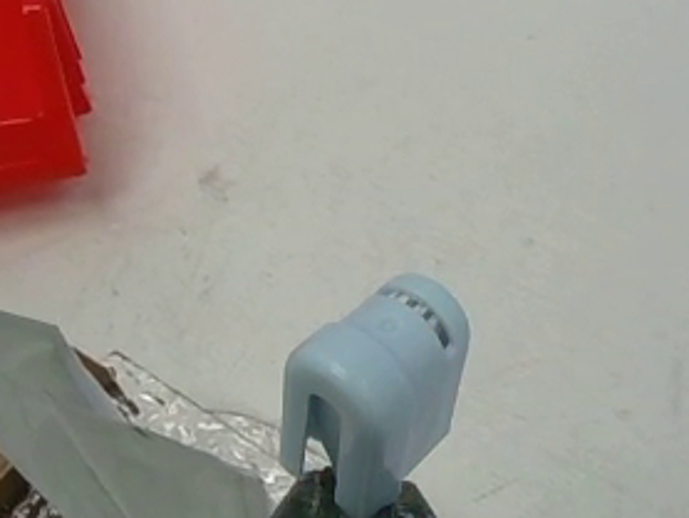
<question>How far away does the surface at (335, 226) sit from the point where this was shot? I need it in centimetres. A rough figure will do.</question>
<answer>42 cm.</answer>
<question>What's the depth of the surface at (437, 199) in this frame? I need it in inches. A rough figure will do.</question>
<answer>17 in.</answer>
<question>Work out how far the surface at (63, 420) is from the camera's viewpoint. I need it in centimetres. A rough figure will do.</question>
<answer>20 cm.</answer>
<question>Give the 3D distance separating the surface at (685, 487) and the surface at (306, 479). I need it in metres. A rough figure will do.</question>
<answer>0.25 m.</answer>
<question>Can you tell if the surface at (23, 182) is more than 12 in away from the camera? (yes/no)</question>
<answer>Yes.</answer>
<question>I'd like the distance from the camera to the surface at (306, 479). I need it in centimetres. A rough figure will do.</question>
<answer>14 cm.</answer>
